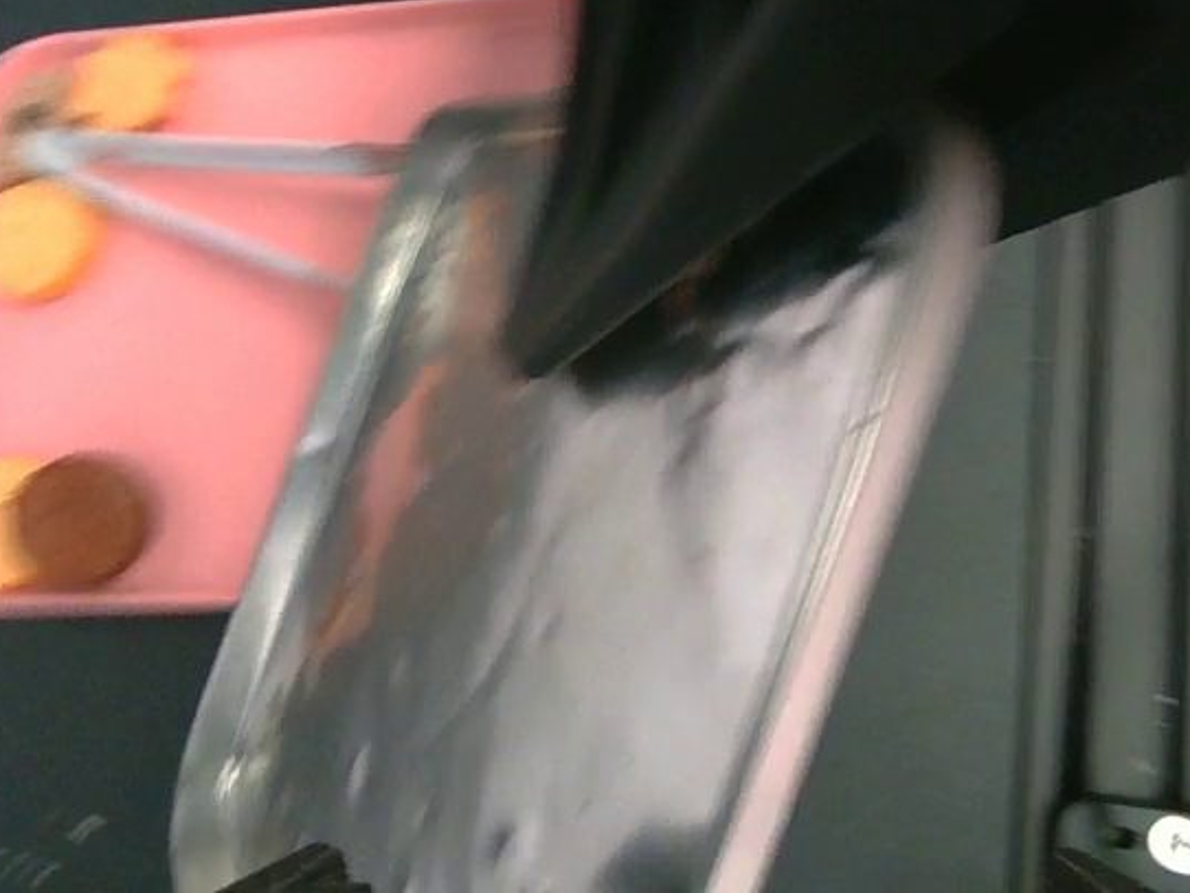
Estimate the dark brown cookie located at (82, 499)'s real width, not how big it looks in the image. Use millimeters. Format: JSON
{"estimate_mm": 44}
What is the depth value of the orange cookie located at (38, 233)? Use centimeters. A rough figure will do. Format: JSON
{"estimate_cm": 36}
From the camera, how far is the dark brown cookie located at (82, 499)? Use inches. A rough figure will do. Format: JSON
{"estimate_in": 13}
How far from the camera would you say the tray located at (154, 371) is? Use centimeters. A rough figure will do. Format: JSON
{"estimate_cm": 35}
